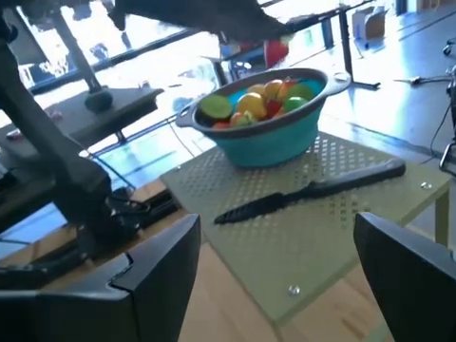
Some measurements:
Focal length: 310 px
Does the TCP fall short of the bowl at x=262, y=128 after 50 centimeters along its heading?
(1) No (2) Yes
1
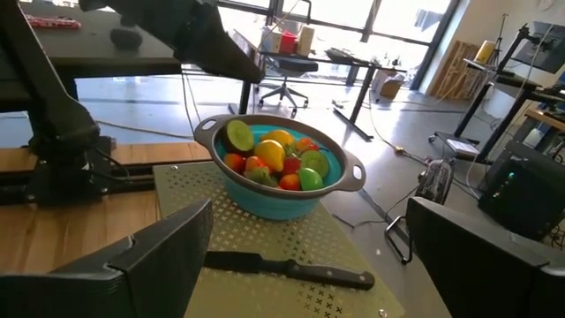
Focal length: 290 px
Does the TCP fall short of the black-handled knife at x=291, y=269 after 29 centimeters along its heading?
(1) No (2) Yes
1
